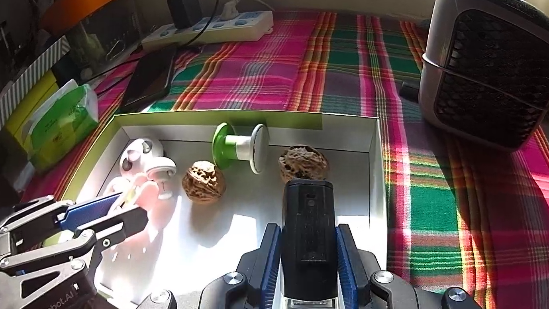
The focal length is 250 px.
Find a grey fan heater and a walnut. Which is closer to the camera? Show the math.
Grey fan heater: at (496, 55), depth ~ 11.6 cm
Walnut: at (301, 162), depth ~ 14.6 cm
Depths: 11.6 < 14.6
Answer: grey fan heater
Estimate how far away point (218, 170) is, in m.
0.158
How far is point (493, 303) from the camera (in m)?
0.105
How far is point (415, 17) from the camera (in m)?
0.357
